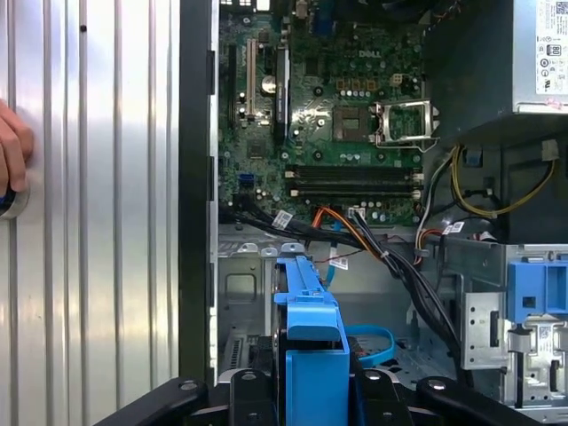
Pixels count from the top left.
What's the straight distance from the point at <60, 386> over to the point at <424, 268>?
(A) 10.6 centimeters
(B) 21.8 centimeters
(C) 45.0 centimeters
(D) 5.1 centimeters
C
From the camera, how far is the point at <488, 278>?
(A) 4.7 centimeters
(B) 16.2 centimeters
(C) 8.7 centimeters
(D) 29.9 centimeters
D
What distance is the point at <529, 386> from the camera at?
(A) 52.6 centimeters
(B) 8.2 centimeters
(C) 28.3 centimeters
(D) 15.2 centimeters
C
what is distance of the point at <60, 386> to the camera
(A) 41.5 centimeters
(B) 29.4 centimeters
A
How far are the point at <467, 329> and the point at <488, 278> from each other?
(A) 8.7 centimeters
(B) 5.3 centimeters
(C) 2.0 centimeters
(D) 3.2 centimeters
B
